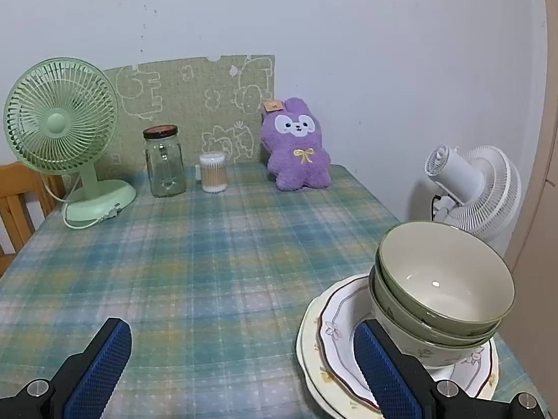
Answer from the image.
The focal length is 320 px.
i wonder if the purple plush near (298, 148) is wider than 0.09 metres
Yes.
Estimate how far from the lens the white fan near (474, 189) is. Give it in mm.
Approximately 643 millimetres.
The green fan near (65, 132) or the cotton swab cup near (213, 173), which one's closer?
The nearer one is the green fan.
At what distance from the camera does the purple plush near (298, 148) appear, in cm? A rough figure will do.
Somewhere near 63 centimetres.
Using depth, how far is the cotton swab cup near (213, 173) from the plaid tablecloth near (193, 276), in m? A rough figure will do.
0.28 metres or so.
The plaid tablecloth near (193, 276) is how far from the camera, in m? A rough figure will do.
The camera is 0.43 metres from the plaid tablecloth near (193, 276).
